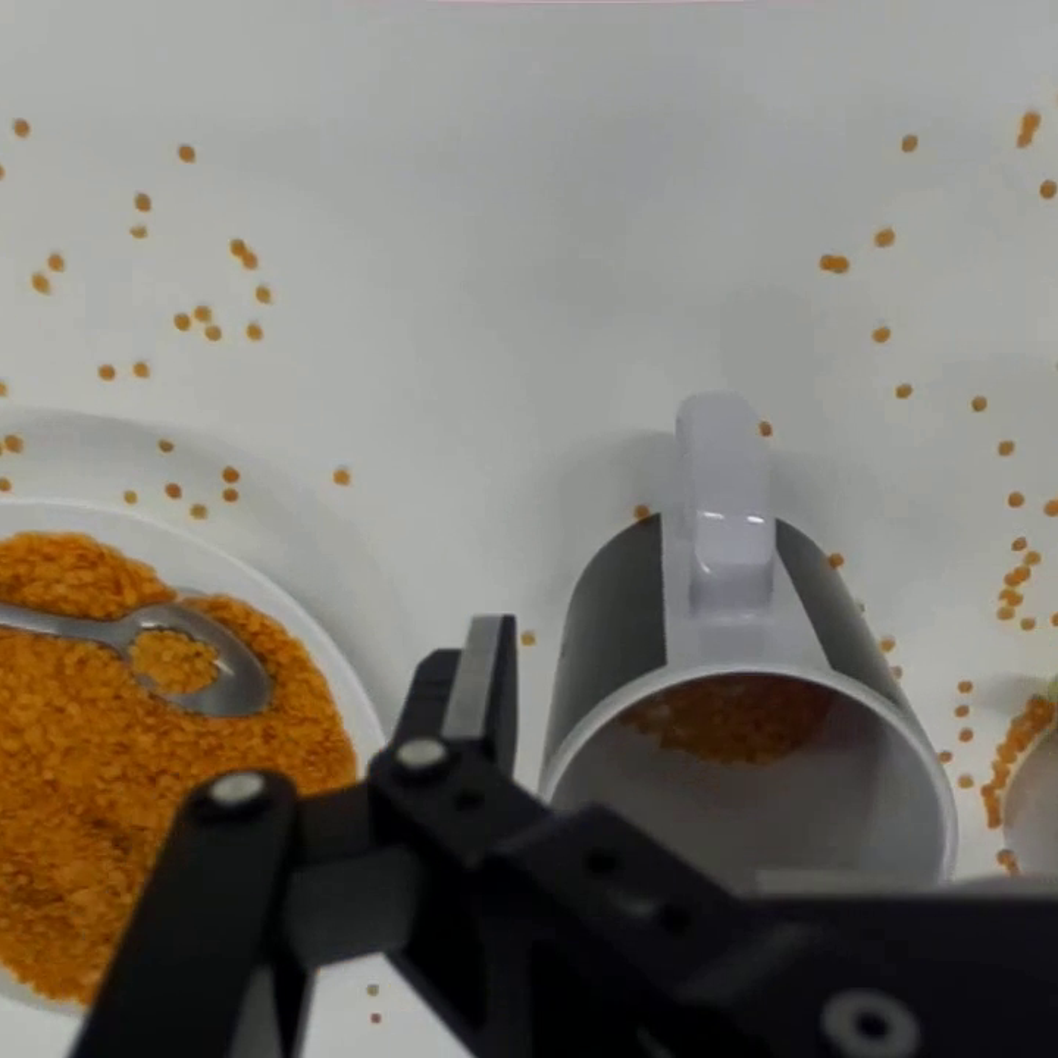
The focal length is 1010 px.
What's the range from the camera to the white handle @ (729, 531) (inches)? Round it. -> 8
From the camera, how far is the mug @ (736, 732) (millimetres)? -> 300
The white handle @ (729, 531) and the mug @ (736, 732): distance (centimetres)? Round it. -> 12
